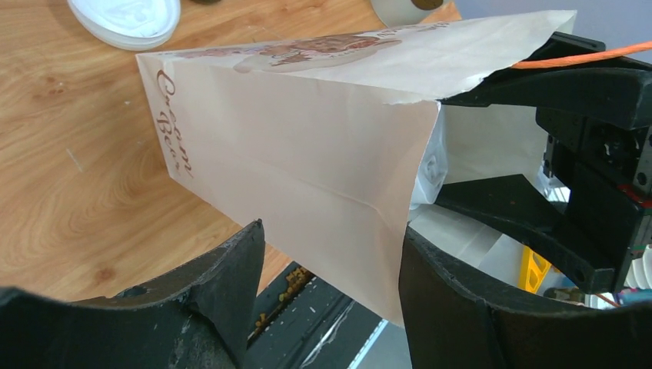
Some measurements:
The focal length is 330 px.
What's the remaining forward stroke to the white paper bag at 295,119?
A. 0.036 m
B. 0.017 m
A.
What's the remaining forward stroke to the white lid at 132,23?
A. 0.234 m
B. 0.486 m
C. 1.007 m
A.
How far is the white lid at 132,23 laterally from where the fingertips are?
A. 0.187 m left
B. 0.187 m right
A.
